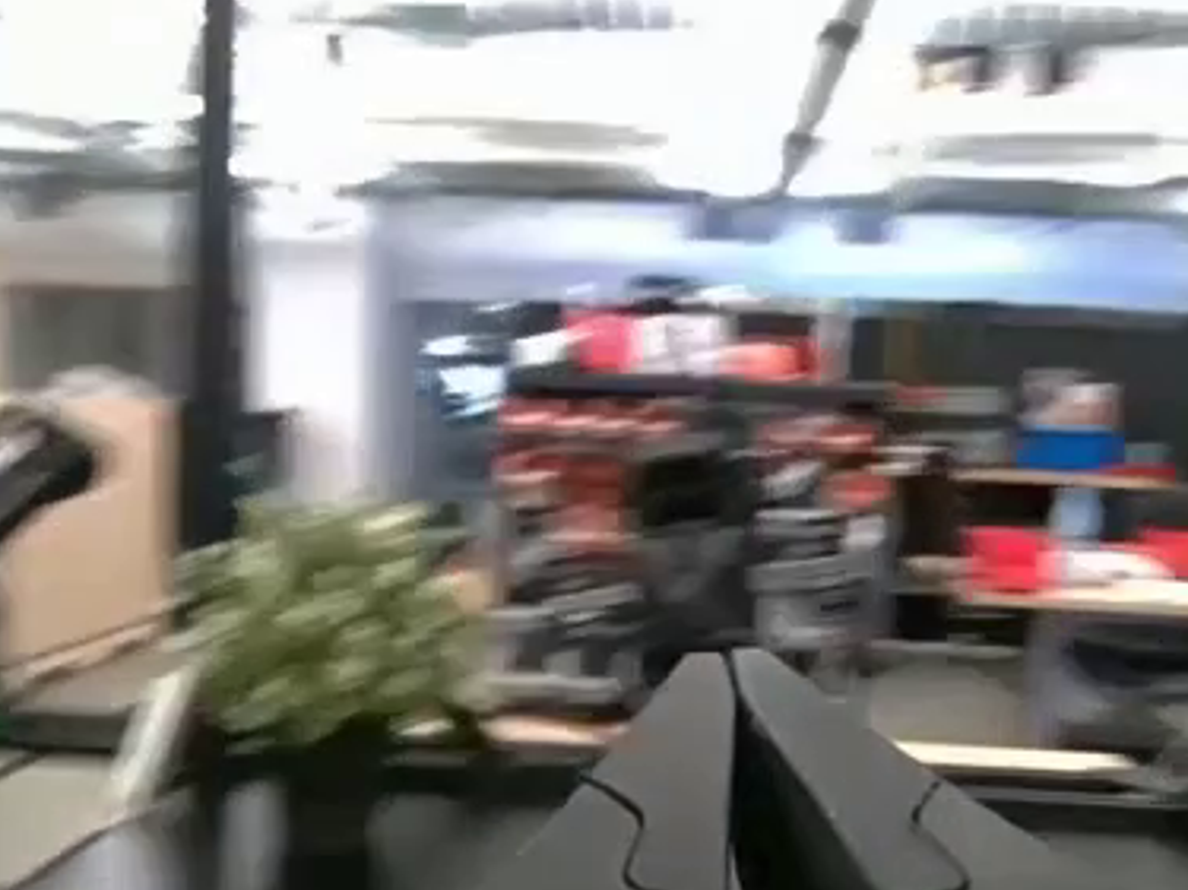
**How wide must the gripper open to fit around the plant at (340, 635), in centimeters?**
Around 15.0 cm.

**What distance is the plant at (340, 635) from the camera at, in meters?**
Around 0.562 m.

